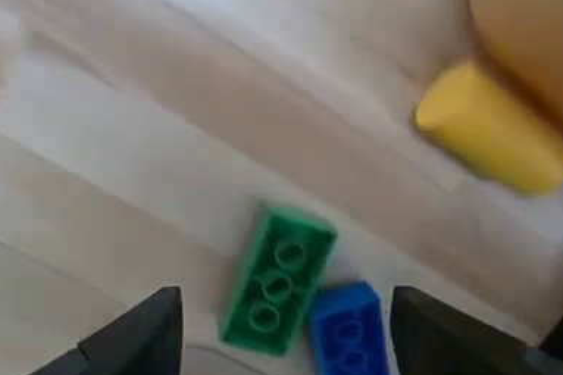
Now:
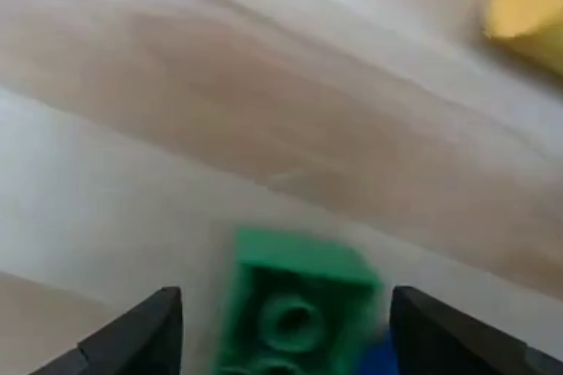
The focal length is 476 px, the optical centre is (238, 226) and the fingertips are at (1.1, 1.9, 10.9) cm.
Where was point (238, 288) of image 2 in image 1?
[266, 230]
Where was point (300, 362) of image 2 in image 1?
[292, 278]
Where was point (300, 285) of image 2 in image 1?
[298, 232]
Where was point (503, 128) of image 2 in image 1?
[421, 172]
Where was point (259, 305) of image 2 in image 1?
[274, 240]
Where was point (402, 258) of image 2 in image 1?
[352, 231]
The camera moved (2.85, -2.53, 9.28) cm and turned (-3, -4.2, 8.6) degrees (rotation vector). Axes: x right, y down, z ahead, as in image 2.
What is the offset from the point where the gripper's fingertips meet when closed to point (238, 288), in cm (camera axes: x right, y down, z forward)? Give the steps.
Match in image 1: (266, 230)
Lens distortion: small
With the camera's turn undone = (266, 230) rotated by (3, 4.2, -8.6) degrees = (300, 198)
Shift in y = 198 - 288 = -90 px
Pixels from centre = 198 - 226 = -28 px
Depth = (focal length * move down - pixels from centre * move ahead) / shift = (476 * (-2.53) - (-28) * 9.28) / (-90) = (-1204.28 - (-259.84)) / (-90) = -944.44 / (-90) = 10.5 cm
Right of the camera = (x - centre x) * depth / focal length = (238 - 238) * 10.5 / 476 = 0.0 cm
Down from the camera = (y - centre y) * depth / focal length = (288 - 226) * 10.5 / 476 = 1.4 cm
From the fingertips = (right, down, depth) - fingertips = (0.0, 1.4, 10.5) - (1.1, 1.9, 10.9) = (-1.1, -0.5, -0.4) cm
Between the fingers? yes
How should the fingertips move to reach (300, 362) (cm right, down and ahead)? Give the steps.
Match in image 1: (292, 278)
Lens distortion: small
With the camera's turn undone = (292, 278) rotated by (3, 4.2, -8.6) degrees = (333, 242)
Shift in y = 242 - 362 = -120 px
Pixels from centre = 242 - 226 = 16 px
Depth = (focal length * move down - pixels from centre * move ahead) / shift = (476 * (-2.53) - 16 * 9.28) / (-120) = (-1204.28 - 148.48) / (-120) = -1352.76 / (-120) = 11.3 cm
Right of the camera = (x - centre x) * depth / focal length = (300 - 238) * 11.3 / 476 = 1.5 cm
Down from the camera = (y - centre y) * depth / focal length = (362 - 226) * 11.3 / 476 = 3.2 cm
From the fingertips = (right, down, depth) - fingertips = (1.5, 3.2, 11.3) - (1.1, 1.9, 10.9) = (0.4, 1.3, 0.4) cm
Between the fingers? maybe
